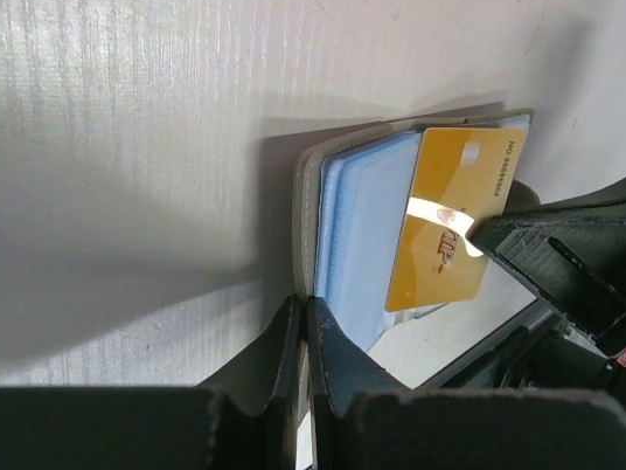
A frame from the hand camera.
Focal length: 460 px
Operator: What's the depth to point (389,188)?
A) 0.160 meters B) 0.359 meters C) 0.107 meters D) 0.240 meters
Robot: A
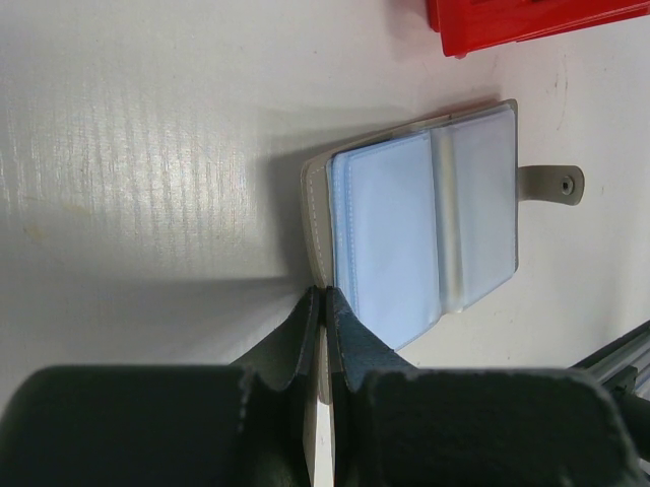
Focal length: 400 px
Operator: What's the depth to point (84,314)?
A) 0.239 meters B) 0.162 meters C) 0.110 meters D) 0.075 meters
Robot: C
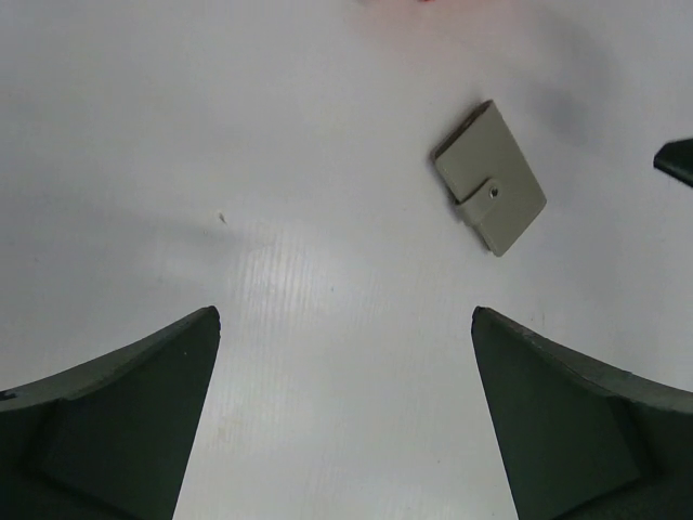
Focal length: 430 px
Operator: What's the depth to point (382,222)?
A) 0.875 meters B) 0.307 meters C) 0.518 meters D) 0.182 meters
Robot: B
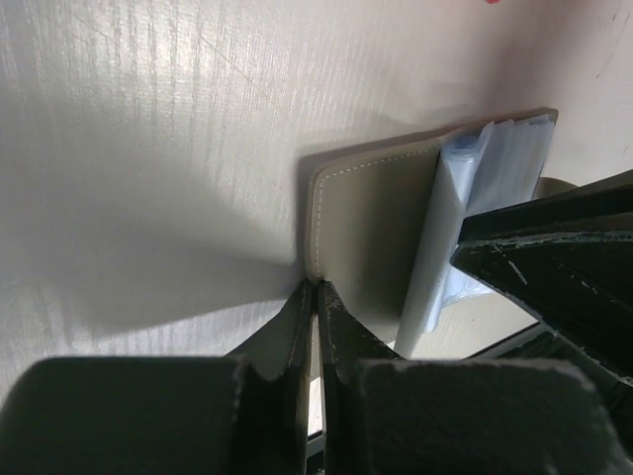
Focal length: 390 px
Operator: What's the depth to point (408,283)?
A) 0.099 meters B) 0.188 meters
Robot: B
